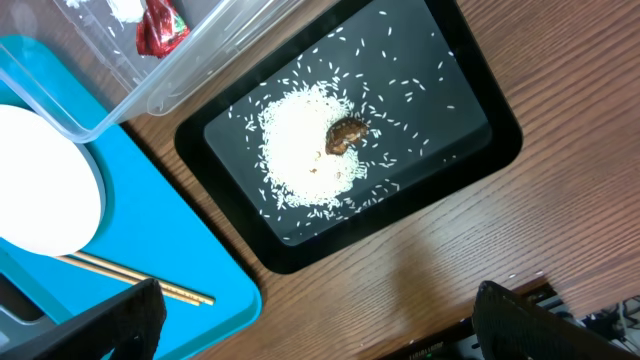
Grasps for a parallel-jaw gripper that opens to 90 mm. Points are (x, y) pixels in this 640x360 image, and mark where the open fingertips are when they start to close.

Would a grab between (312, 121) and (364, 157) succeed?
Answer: Yes

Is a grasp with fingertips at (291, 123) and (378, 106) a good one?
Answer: No

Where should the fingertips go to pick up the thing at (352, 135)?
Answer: [[319, 125], [354, 156]]

